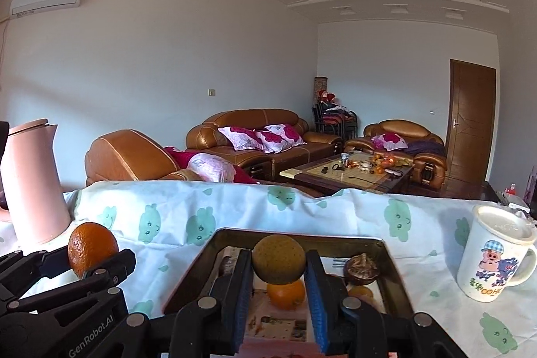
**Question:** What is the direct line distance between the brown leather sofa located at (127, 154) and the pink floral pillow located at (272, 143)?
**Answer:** 182.1 centimetres

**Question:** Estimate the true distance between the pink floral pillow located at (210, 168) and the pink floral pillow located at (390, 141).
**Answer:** 283.1 centimetres

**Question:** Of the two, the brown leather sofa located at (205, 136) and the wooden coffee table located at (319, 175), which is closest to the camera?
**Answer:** the wooden coffee table

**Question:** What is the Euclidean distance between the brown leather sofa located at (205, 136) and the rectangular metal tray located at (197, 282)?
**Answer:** 245.2 centimetres

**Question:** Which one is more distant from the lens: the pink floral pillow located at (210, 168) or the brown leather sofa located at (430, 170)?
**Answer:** the brown leather sofa

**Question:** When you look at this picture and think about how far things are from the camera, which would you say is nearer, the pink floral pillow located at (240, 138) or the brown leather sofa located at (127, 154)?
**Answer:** the brown leather sofa

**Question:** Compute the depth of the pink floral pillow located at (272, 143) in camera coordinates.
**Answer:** 270.4 centimetres

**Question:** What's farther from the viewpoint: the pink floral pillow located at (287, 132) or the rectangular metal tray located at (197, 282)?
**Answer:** the pink floral pillow

